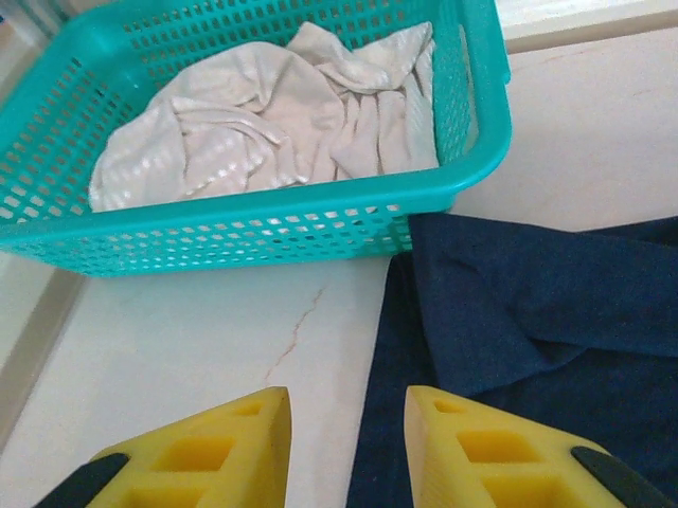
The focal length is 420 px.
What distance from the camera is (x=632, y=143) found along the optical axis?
271mm

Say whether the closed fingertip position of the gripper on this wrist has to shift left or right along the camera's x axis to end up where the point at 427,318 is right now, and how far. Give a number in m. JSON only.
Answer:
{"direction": "right", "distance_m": 0.041}

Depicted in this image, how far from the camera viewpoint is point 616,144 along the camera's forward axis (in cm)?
27.5

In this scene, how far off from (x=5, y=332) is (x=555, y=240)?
15.87 inches

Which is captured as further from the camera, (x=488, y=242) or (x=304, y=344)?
(x=304, y=344)

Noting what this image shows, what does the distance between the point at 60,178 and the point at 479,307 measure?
333 mm

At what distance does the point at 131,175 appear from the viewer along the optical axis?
0.328 m

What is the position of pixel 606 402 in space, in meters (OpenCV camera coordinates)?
(0.128, 0.072, 0.198)

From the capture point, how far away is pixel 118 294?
323mm

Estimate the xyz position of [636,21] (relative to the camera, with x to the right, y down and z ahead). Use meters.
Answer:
(0.239, -0.187, 0.332)

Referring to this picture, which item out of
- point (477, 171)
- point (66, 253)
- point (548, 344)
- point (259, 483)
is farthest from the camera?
point (66, 253)

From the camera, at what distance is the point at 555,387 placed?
0.207m

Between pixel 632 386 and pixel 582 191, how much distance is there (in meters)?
0.123

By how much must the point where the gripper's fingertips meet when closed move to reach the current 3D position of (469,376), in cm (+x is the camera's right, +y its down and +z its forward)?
(6.3, 2.6, 11.1)

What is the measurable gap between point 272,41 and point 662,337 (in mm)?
355

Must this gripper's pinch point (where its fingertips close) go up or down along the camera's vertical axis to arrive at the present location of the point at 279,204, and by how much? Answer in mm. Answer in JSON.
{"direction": "up", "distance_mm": 56}

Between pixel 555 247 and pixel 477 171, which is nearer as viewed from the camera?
pixel 477 171

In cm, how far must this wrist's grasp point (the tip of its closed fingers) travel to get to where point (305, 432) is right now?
15.3

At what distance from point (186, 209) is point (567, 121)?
0.873 feet

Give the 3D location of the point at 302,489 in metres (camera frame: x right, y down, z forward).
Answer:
(-0.019, 0.123, 0.215)

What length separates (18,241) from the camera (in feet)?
0.738

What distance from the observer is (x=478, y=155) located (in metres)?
0.166

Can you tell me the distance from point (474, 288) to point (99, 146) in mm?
345

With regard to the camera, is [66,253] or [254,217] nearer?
[254,217]

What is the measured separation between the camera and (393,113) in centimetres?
31.5

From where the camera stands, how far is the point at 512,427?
0.070m

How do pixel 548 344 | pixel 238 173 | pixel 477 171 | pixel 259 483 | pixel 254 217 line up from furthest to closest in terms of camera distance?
pixel 238 173
pixel 548 344
pixel 254 217
pixel 477 171
pixel 259 483
